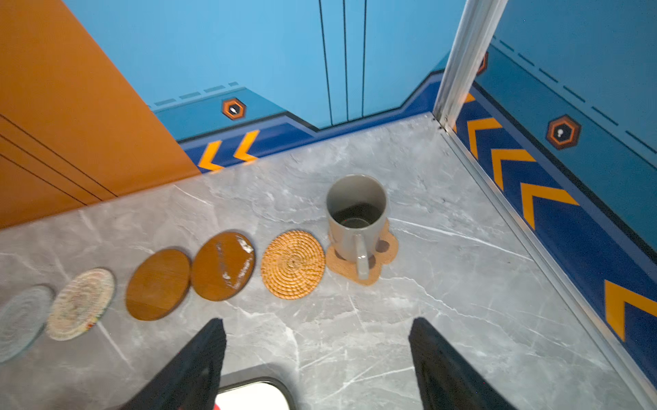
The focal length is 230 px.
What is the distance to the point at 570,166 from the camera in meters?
0.331

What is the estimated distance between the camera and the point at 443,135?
49.4cm

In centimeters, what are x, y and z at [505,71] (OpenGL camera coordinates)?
(31.6, 20.3, -39.2)

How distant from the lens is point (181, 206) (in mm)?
478

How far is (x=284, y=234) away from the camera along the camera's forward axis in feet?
1.341

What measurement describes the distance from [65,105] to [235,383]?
0.483m

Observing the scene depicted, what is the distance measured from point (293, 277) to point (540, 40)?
1.611ft

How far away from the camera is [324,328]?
0.331m

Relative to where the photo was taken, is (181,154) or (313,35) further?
(181,154)

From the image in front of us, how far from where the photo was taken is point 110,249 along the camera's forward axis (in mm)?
444

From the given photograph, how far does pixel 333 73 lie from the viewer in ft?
1.434

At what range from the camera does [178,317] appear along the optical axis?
1.191 ft

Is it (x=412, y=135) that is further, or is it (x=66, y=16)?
(x=412, y=135)

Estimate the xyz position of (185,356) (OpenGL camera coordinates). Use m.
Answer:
(-0.043, -0.047, -0.073)

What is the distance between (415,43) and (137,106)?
0.511m

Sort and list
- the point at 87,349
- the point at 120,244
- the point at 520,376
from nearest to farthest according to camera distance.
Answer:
the point at 520,376 < the point at 87,349 < the point at 120,244

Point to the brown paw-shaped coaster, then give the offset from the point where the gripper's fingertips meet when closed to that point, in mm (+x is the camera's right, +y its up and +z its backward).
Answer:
(387, 245), offset (110, -21, -281)

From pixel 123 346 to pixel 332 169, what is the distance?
44.1 centimetres
